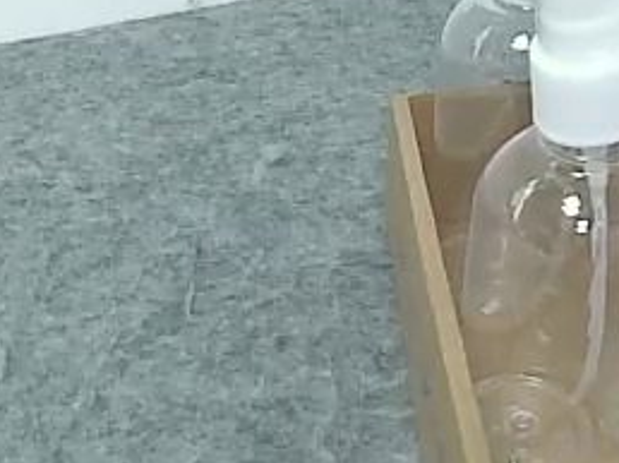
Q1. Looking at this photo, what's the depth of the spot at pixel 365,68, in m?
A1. 0.504 metres.

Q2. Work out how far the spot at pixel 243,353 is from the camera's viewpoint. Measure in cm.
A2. 37.1 centimetres.

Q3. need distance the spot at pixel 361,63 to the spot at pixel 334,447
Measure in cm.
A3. 22.3 centimetres.

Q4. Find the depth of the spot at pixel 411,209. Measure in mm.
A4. 331 millimetres.

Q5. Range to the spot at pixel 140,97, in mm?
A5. 494 millimetres.

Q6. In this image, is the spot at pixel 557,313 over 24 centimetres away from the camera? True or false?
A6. True.

